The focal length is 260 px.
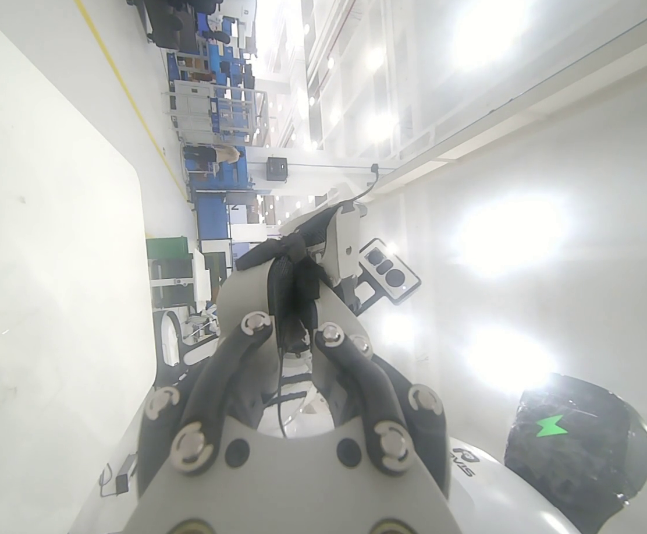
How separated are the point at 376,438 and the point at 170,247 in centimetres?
264.3

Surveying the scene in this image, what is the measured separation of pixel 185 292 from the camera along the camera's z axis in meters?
2.20

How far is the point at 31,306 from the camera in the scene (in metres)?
0.27

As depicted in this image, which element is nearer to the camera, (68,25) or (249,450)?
(249,450)

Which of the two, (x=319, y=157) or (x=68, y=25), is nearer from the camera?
(x=68, y=25)

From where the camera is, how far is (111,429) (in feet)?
1.39

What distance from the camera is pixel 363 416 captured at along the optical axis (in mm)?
70

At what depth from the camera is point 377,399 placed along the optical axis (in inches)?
2.88

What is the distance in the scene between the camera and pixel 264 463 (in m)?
0.06

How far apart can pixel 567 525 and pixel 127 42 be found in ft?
13.11

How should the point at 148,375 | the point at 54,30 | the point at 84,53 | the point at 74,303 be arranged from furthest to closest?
the point at 84,53 > the point at 54,30 > the point at 148,375 > the point at 74,303

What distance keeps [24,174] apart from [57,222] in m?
0.07

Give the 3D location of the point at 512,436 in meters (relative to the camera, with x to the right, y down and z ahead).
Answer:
(0.362, 0.328, 0.539)

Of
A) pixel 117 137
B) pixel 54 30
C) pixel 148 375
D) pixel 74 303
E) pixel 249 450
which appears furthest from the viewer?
pixel 117 137

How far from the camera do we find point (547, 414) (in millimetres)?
526

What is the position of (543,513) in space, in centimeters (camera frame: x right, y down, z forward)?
(28.9, 32.7, 37.3)

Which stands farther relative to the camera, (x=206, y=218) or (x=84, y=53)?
(x=206, y=218)

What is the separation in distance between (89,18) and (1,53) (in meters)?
2.49

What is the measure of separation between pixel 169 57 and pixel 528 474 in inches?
225.60

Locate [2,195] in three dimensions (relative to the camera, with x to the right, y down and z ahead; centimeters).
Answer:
(-33.6, -7.4, 24.1)

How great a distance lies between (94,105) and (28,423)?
2388mm

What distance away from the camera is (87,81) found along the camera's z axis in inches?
64.26

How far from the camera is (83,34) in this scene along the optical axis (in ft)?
5.27
